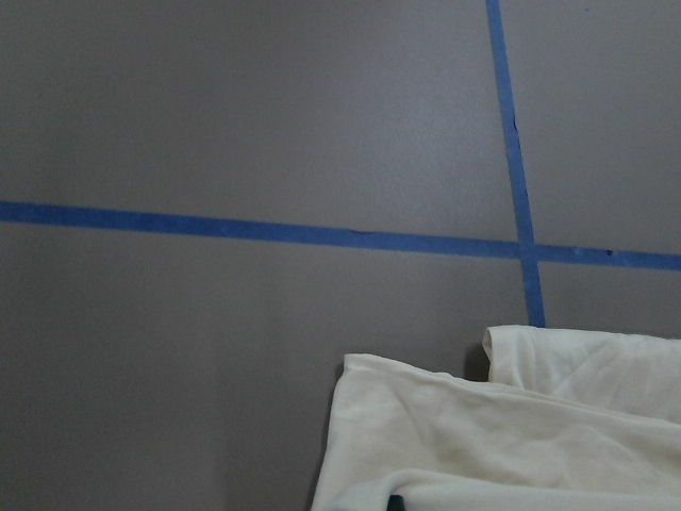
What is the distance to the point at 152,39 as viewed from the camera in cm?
27.7

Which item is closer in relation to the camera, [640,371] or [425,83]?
[640,371]

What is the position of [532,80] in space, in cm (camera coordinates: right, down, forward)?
(12.4, -11.5, 32.0)

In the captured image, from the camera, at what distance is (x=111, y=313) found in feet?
0.745

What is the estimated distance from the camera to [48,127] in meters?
0.250

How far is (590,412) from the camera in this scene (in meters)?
0.242

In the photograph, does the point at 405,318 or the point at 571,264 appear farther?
the point at 571,264

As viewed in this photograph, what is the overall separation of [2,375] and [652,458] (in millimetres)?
304

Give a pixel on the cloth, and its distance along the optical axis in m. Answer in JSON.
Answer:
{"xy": [500, 427], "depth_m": 0.232}

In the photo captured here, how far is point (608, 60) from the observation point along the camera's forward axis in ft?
1.109

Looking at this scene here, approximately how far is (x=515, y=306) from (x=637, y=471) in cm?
9.6

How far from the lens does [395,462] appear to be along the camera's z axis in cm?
22.2

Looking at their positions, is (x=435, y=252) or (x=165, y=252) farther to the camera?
(x=435, y=252)

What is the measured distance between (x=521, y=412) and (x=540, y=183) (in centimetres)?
13.6

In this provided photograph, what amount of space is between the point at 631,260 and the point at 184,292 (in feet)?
0.821

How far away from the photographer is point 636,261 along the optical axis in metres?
0.289

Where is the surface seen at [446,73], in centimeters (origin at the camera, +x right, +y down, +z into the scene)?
(6.5, -11.5, 30.8)

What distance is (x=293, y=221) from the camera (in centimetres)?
25.7
